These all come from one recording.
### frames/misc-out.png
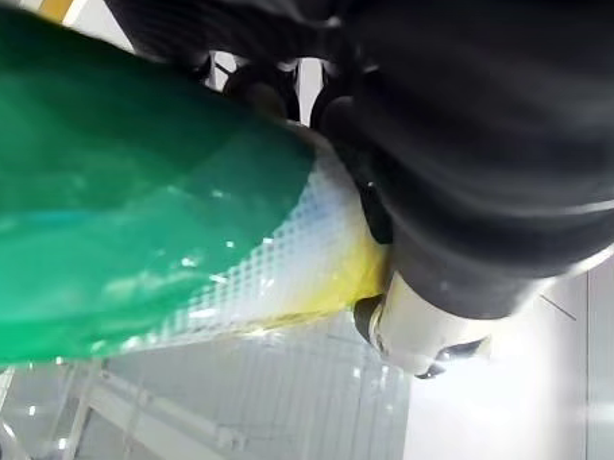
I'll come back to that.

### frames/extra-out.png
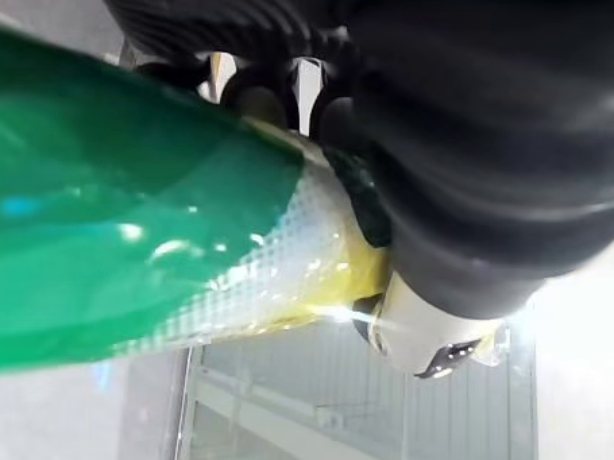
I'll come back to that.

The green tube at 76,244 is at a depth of 1.9 inches.
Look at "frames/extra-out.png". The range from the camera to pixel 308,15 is 2.4 inches.
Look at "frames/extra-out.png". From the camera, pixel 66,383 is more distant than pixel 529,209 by 10.5 inches.
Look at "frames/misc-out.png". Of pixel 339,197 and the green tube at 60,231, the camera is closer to the green tube at 60,231.
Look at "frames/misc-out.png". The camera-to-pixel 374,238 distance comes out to 3.4 inches.
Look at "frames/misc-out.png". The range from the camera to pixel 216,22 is 3.2 inches.
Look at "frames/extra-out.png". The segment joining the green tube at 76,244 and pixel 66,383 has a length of 13.3 inches.
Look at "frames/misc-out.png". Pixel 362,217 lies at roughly 3.3 inches from the camera.
